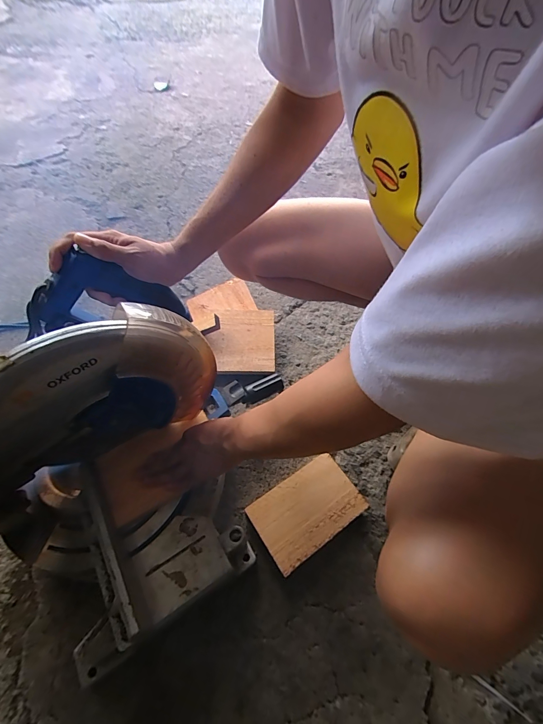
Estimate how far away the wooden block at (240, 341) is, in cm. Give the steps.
Endpoints: (205, 337), (274, 337)
Real size ≈ 14.9 cm
Size in pixels = 274 − 205 = 69 px
Focal length ≈ 320 px
Distance from the camera = focal length × real size ÷ size in pixels = 320 × 14.9 ÷ 69 = 69.1 cm
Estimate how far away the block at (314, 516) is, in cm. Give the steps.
Endpoints: (264, 544), (348, 477)
Real size ≈ 17.8 cm
Size in pixels = √((348 − 264)² + (544 − 477)²) = 107 px
Distance from the camera = focal length × real size ÷ size in pixels = 320 × 17.8 ÷ 107 = 53.2 cm
